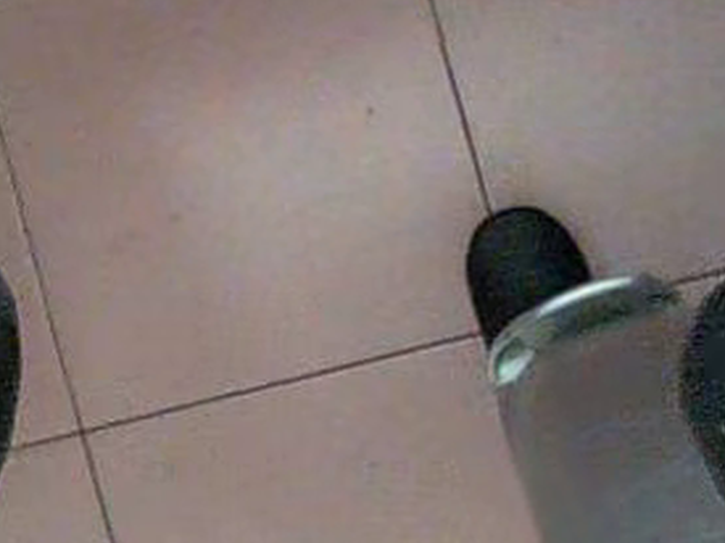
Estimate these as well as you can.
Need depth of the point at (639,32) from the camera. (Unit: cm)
60.9 centimetres from the camera.

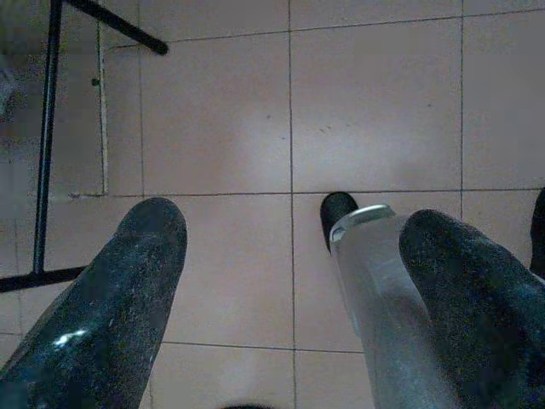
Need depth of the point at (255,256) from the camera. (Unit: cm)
62.6 centimetres from the camera.

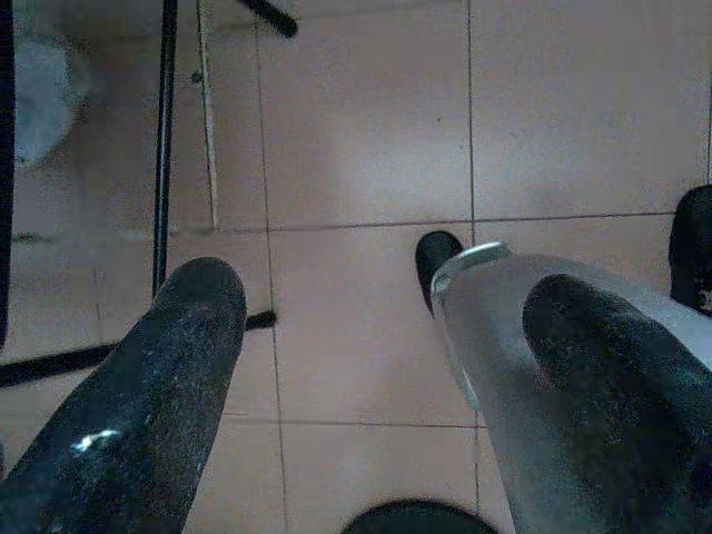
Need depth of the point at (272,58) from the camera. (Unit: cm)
60.2 centimetres from the camera.

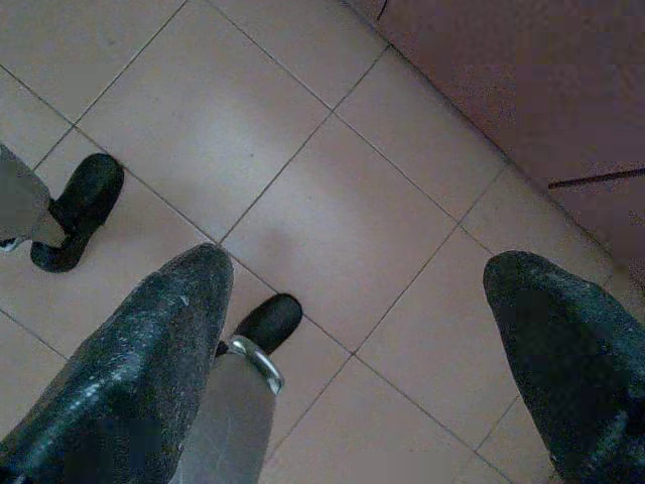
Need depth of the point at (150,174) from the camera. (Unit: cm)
64.1 centimetres from the camera.

